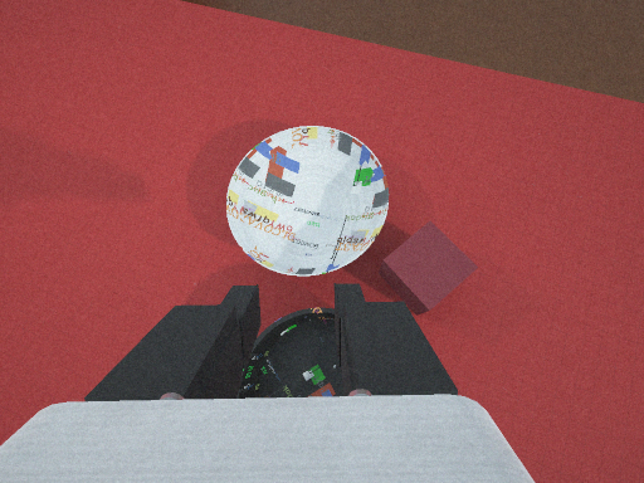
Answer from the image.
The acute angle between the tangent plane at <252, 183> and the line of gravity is 43 deg.
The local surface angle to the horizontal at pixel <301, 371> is 0 deg.
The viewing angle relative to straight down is 18 deg.
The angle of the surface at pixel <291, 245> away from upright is 57 deg.
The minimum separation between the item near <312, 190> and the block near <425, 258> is 0.015 m.
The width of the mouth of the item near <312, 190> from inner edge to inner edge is 0.129 m.
